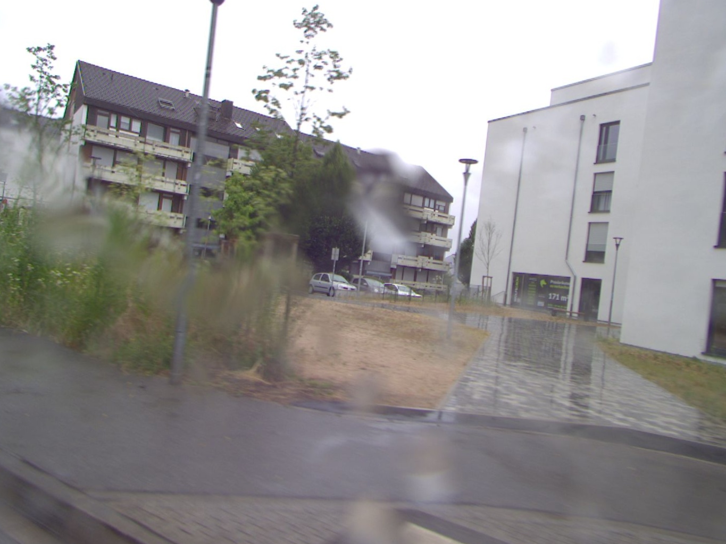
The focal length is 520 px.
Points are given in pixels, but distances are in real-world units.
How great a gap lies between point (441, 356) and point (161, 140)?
3963 cm

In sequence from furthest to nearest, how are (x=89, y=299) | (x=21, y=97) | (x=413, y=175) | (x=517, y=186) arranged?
(x=413, y=175) > (x=517, y=186) > (x=21, y=97) > (x=89, y=299)

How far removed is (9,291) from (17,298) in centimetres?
43

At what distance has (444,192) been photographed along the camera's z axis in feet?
212

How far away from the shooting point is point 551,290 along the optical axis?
114 feet

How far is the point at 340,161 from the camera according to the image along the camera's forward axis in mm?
45869

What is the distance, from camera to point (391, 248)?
5919 cm

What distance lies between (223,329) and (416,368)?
357 cm

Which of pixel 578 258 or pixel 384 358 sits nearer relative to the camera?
pixel 384 358

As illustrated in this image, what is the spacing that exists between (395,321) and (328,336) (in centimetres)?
686

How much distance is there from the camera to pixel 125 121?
41591mm

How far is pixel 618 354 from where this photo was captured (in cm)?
1700

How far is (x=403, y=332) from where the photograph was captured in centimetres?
1436

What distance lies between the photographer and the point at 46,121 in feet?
40.9

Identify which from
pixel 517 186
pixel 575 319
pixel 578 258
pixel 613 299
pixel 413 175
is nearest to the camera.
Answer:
pixel 613 299

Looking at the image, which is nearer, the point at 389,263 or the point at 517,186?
the point at 517,186

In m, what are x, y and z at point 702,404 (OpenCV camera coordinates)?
(5.62, 2.12, 8.90)

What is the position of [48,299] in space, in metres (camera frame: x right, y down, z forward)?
(-4.42, 0.37, 7.22)

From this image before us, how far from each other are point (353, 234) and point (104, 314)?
126ft

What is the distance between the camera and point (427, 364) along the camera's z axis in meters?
9.36

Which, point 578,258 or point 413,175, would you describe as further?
point 413,175

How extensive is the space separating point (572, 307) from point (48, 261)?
3130cm

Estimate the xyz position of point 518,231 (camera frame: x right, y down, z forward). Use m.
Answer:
(10.88, -2.73, 37.09)
